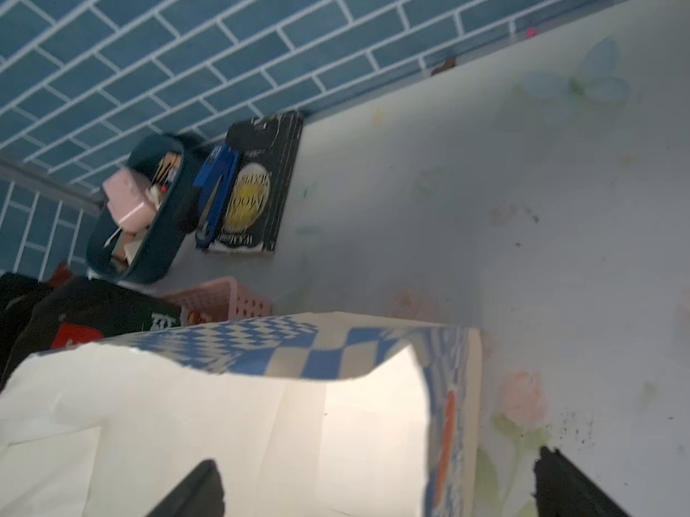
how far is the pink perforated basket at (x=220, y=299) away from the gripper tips 0.450 metres
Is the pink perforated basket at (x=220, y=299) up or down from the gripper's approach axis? down
